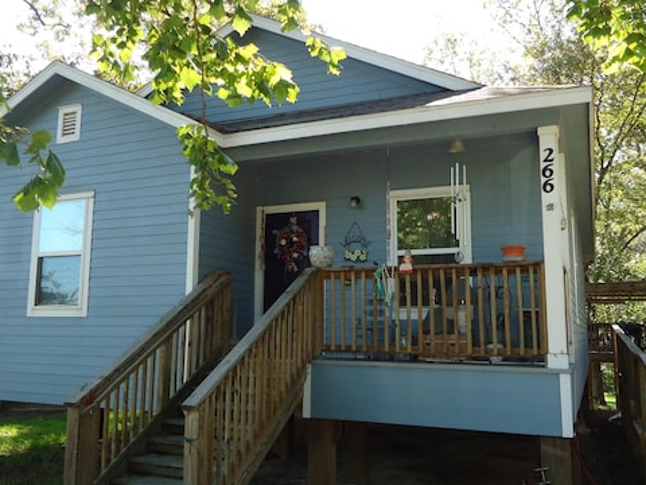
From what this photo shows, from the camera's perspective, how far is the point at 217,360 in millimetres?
6840

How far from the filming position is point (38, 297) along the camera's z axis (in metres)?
7.98

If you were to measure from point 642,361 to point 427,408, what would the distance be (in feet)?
13.4

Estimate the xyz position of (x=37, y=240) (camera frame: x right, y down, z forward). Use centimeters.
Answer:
(-382, -3, 804)

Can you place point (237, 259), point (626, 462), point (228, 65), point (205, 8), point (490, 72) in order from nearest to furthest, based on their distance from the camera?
point (228, 65)
point (237, 259)
point (626, 462)
point (205, 8)
point (490, 72)

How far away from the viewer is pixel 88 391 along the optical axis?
16.8 feet

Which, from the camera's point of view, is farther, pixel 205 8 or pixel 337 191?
pixel 205 8

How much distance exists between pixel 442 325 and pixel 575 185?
496 cm

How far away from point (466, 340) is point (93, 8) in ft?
14.5

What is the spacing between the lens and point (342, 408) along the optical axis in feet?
20.2

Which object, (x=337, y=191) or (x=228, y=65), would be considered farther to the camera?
(x=337, y=191)

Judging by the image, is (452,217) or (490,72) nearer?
(452,217)

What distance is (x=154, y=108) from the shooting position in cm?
714

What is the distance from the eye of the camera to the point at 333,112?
7264 mm

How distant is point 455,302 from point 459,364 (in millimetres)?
603

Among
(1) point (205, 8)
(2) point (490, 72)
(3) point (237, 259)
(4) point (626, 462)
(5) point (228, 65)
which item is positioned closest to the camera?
(5) point (228, 65)

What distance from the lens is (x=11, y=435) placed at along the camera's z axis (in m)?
10.6

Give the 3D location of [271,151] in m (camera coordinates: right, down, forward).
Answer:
(-0.60, -1.04, 7.00)

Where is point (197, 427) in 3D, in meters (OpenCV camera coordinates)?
(-0.93, 1.37, 4.50)

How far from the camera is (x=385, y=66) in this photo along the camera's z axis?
836 cm

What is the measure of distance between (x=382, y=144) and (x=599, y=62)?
1605 centimetres

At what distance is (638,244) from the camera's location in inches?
1464

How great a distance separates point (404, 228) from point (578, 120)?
2310mm
